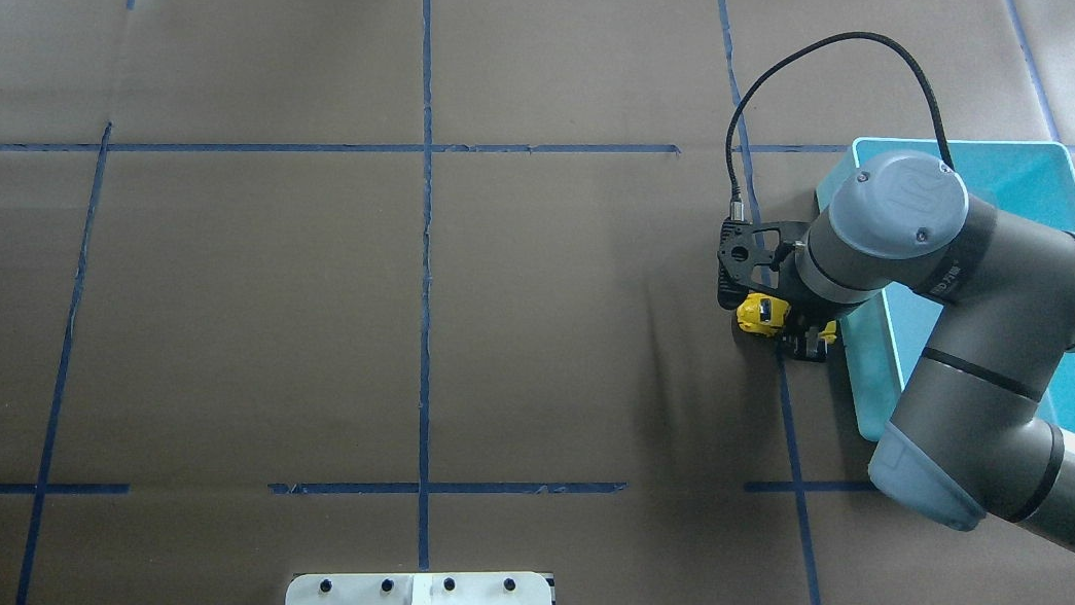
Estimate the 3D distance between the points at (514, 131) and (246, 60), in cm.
36.2
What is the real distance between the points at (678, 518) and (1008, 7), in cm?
83.5
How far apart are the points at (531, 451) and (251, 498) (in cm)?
29.8
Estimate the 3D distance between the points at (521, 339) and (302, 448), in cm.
26.6
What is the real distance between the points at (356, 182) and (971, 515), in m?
0.662
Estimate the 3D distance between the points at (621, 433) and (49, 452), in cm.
61.2
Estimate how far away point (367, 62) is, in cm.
94.1
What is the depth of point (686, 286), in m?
0.836
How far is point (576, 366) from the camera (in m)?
0.799
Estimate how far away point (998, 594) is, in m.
0.731
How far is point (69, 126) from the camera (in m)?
0.901
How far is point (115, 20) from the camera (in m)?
0.964
